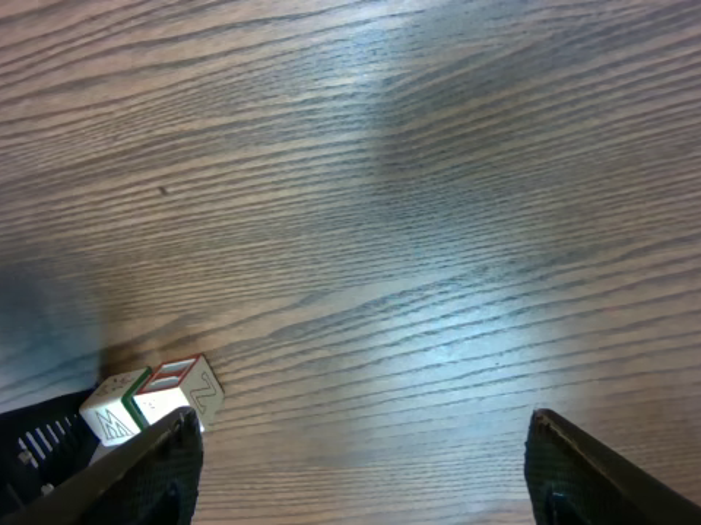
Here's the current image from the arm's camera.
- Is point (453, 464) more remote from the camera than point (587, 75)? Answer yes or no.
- Yes.
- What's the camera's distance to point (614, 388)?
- 23.4 centimetres.
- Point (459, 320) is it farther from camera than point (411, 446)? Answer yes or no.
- No.
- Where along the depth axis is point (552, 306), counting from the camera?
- 22.1 centimetres.
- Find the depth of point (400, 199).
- 21.2 centimetres.
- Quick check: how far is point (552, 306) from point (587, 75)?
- 10.3 centimetres.
